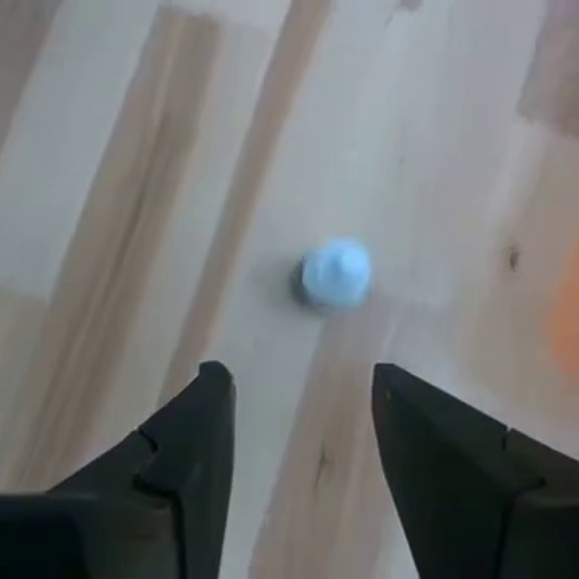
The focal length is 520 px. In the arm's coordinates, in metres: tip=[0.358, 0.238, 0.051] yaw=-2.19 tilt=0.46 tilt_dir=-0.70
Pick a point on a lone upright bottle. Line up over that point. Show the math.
Lone upright bottle: pixel (336, 275)
Where the gripper would land: (279, 368)
Offset right in the picture ~ 0.011 m
Offset up in the picture ~ 0.025 m
Picture right, in the arm's axes = (cos(yaw), sin(yaw)) = (cos(-2.19), sin(-2.19)) = (-0.580, -0.814)
Picture up, in the arm's axes = (-sin(yaw), cos(yaw)) = (0.814, -0.580)
Move = offset right * picture right + offset up * picture up = 0.011 * (-0.580, -0.814) + 0.025 * (0.814, -0.580) = (0.014, -0.023) m
New position = tip + move = (0.358, 0.238) + (0.014, -0.023) = (0.372, 0.215) m
Length of the move = sqrt(0.014**2 + (-0.023)**2) = 0.027 m
Lined up already (within 0.02 m)? 0.027 >= 0.02, so no
